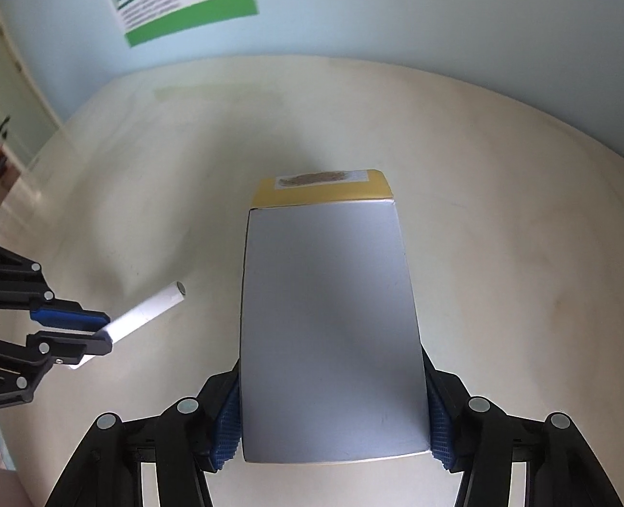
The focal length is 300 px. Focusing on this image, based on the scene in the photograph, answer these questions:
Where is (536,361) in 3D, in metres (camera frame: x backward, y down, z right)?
(-0.123, 0.060, 0.127)

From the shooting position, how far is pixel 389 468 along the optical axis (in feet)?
0.38

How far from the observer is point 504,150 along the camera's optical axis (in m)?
0.21

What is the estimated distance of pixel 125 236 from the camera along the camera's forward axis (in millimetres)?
236

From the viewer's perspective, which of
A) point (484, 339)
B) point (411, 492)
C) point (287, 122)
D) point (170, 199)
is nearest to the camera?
point (411, 492)

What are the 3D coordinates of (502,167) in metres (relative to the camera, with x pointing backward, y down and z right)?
(-0.197, -0.074, 0.153)

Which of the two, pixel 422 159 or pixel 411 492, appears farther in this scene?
pixel 422 159

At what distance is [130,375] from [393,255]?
190mm

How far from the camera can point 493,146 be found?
21.1 cm

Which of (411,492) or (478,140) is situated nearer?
(411,492)

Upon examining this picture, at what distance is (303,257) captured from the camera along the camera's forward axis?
0.10 meters

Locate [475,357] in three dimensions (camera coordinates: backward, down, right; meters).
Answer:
(-0.134, 0.055, 0.088)

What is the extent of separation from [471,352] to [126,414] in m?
0.23

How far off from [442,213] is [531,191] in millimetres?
87

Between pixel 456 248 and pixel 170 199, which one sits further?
pixel 170 199

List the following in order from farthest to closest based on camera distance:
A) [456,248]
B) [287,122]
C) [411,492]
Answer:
[287,122] > [456,248] > [411,492]

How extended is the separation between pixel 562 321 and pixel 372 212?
0.14 m

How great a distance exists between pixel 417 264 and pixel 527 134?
19.8cm

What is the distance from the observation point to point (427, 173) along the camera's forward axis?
0.20 metres

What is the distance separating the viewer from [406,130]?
23.4 cm

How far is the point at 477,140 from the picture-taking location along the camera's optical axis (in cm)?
21.6

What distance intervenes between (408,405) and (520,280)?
0.13 m

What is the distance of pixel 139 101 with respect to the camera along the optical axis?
0.43 m
